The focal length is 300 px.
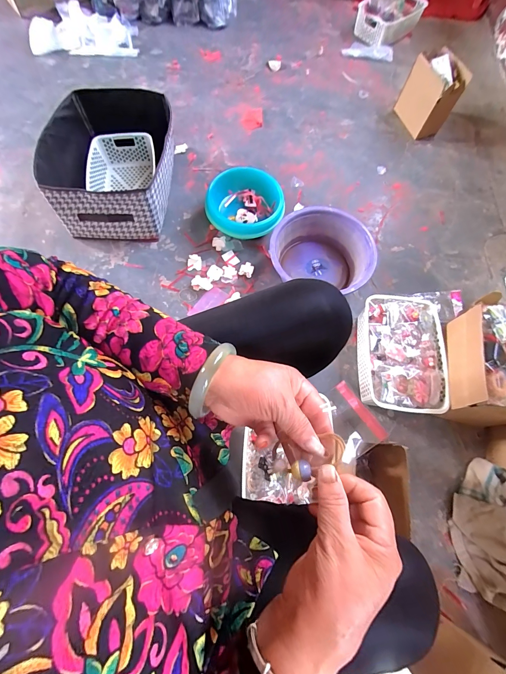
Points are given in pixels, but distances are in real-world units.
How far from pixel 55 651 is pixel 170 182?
1033 mm

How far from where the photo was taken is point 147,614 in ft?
0.562

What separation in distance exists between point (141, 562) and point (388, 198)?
47.39 inches

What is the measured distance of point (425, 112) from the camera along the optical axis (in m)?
1.064

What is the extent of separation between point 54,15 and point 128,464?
2482 mm

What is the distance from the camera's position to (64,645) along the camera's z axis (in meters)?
0.133

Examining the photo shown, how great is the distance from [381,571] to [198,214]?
0.989 metres

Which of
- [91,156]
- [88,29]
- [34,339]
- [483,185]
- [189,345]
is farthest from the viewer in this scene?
[88,29]

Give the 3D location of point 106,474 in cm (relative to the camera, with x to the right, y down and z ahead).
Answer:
(-9.1, 8.5, 18.1)

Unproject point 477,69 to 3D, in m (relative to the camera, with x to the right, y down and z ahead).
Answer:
(0.993, -1.189, 1.340)

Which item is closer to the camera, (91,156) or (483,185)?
(91,156)

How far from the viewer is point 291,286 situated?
0.378 meters

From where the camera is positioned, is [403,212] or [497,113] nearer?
[403,212]

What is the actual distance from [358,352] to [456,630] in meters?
0.594

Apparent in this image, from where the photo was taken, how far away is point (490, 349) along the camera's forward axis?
64.6cm

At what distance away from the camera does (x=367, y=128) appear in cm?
115.3

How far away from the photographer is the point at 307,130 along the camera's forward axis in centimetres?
116.7

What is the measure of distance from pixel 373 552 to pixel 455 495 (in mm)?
695

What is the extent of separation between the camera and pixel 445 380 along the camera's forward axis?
0.746 m

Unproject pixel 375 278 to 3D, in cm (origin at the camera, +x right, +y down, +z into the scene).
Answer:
(37.1, -17.8, 91.5)

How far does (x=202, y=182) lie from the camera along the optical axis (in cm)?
100.6

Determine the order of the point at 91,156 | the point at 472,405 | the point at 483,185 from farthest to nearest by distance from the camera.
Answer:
1. the point at 483,185
2. the point at 91,156
3. the point at 472,405

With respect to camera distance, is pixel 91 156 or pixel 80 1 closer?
pixel 91 156
